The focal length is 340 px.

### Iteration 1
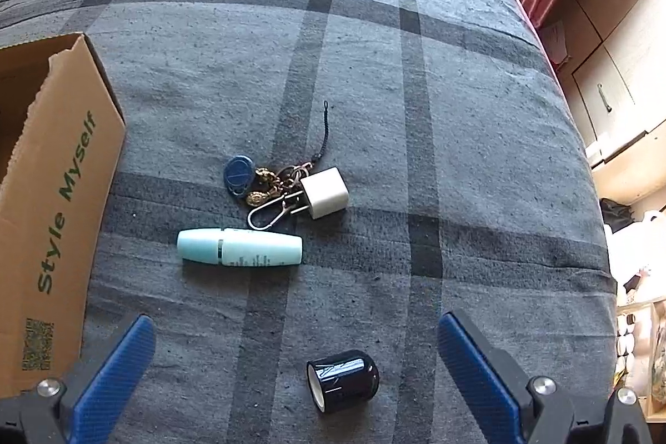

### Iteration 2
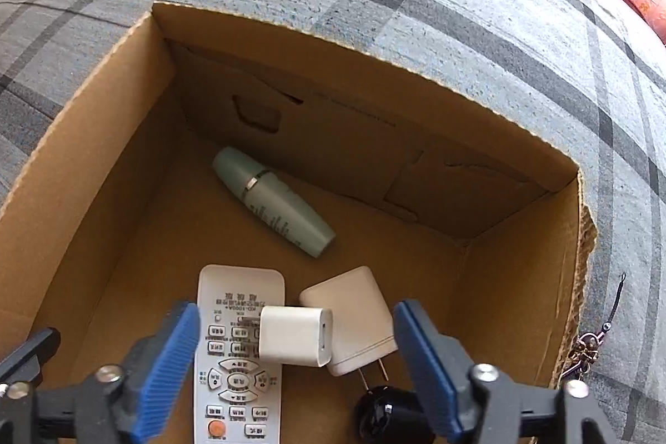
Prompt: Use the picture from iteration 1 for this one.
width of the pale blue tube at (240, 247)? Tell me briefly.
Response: About 1.0in, judging by the image.

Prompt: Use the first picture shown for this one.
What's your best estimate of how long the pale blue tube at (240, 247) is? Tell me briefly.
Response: Probably 3.5in.

